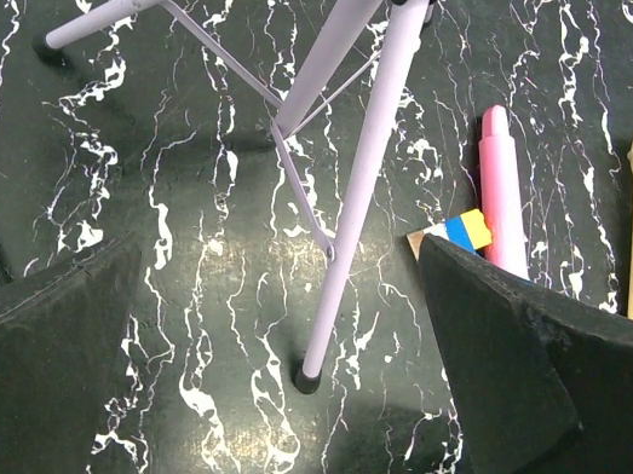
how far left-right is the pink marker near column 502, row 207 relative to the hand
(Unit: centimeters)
Best guess: 19.4 cm to the right.
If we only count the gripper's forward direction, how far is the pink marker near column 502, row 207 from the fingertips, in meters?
Approximately 0.174 m.
